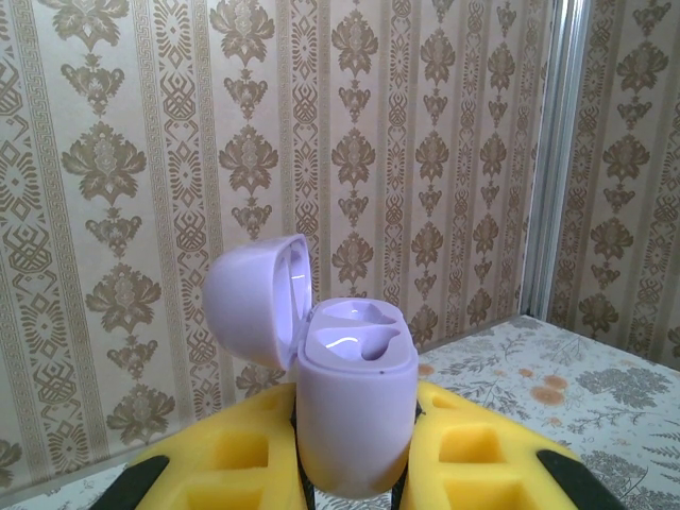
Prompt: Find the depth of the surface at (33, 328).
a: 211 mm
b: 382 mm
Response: b: 382 mm

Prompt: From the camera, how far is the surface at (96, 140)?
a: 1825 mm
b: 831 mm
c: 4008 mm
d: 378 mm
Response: d: 378 mm

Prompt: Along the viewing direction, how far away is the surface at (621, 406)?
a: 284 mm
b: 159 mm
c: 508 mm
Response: c: 508 mm

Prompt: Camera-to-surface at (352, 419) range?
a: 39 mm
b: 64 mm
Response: b: 64 mm

